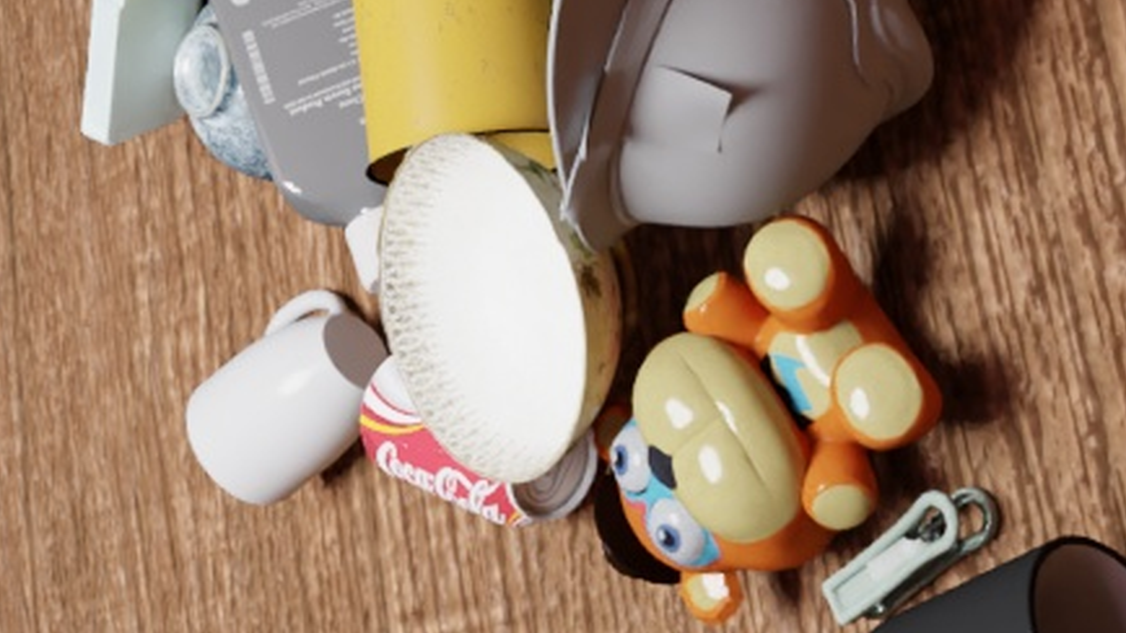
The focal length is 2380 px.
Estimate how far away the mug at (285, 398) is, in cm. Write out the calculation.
Edges: (208, 477), (372, 325)
Real span ≈ 11.1 cm
Apparent span = √((372 - 208)² + (477 - 325)²) = 224 px
Depth = focal length × real span / apparent span = 2380 × 11.1 / 224 = 117.9 cm
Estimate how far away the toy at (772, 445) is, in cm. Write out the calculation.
Edges: (843, 248), (619, 570)
Real span ≈ 15.2 cm
Apparent span = √((843 - 619)² + (570 - 248)²) = 392 px
Depth = focal length × real span / apparent span = 2380 × 15.2 / 392 = 92.3 cm
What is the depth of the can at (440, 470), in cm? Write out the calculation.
Edges: (358, 414), (590, 494)
Real span ≈ 11.0 cm
Apparent span = √((590 - 358)² + (494 - 414)²) = 245 px
Depth = focal length × real span / apparent span = 2380 × 11.0 / 245 = 106.9 cm
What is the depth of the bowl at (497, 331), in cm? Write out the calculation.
Edges: (497, 140), (497, 484)
Real span ≈ 14.4 cm
Apparent span = 484 - 140 = 344 px
Depth = focal length × real span / apparent span = 2380 × 14.4 / 344 = 99.6 cm
